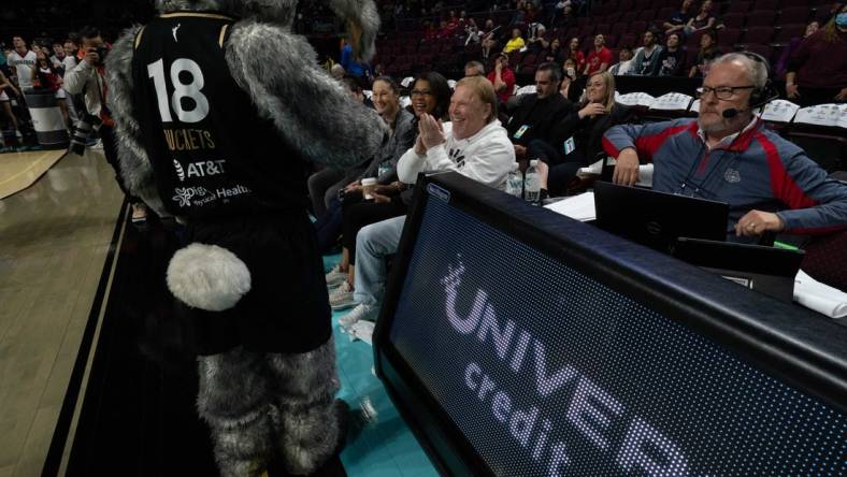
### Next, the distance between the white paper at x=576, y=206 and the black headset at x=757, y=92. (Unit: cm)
61.3

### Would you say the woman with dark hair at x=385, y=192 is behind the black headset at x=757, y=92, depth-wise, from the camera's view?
Yes

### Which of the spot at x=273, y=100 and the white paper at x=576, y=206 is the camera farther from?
white paper at x=576, y=206

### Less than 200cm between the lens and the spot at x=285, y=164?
Yes

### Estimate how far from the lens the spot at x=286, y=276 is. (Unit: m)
1.349

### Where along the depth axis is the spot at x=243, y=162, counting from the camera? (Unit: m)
1.238

